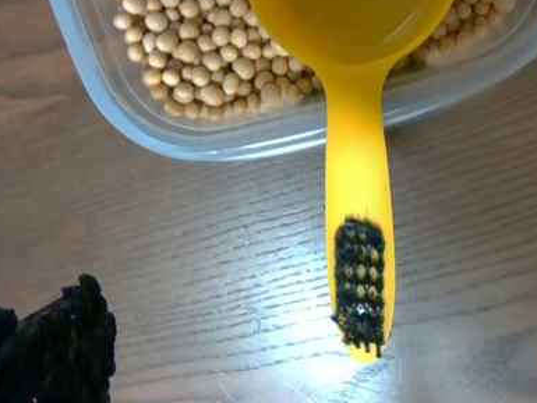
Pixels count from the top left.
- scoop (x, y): x=356, y=110
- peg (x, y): not visible
